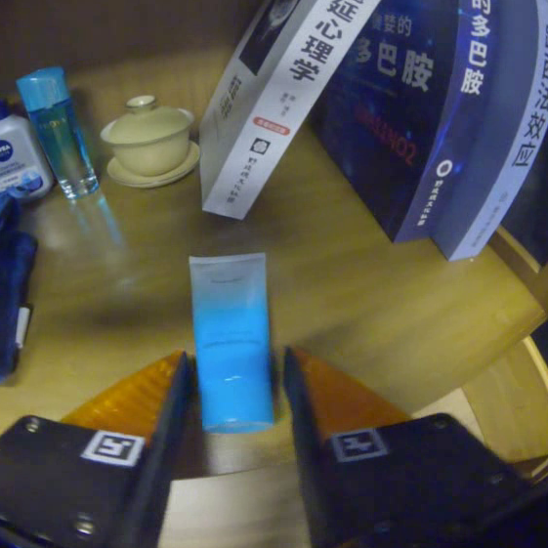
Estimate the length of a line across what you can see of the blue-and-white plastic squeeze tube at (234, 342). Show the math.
Physical size ~ 3.4 cm
Opposite edges: (195, 346), (269, 340)
Apparent size = sqrt((269 - 195)**2 + (346 - 340)**2) = 74 px
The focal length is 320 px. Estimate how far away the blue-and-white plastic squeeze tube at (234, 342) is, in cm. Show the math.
Depth = focal length * physical size / apparent size = 320 * 3.4 / 74 = 14.7 cm
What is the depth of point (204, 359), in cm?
13.2
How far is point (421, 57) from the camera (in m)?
0.131
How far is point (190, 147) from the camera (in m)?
0.281
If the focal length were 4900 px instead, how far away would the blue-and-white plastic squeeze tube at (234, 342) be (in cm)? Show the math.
Depth = focal length * physical size / apparent size = 4900 * 3.4 / 74 = 225.1 cm
